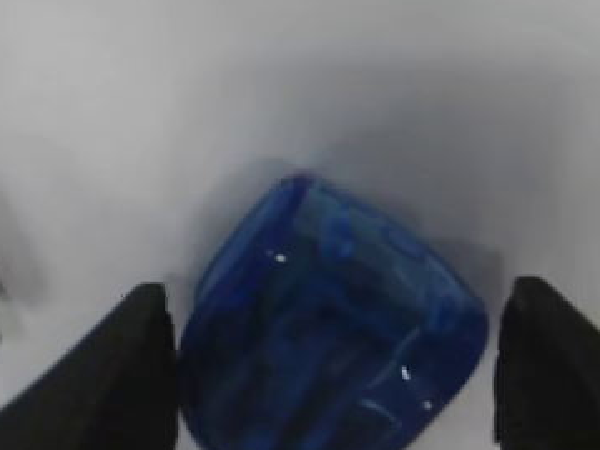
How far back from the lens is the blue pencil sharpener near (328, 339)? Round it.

Approx. 11 cm.

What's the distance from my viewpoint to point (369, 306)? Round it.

Approx. 11 cm.

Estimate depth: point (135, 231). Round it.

Approx. 13 cm.

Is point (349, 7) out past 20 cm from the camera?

No.

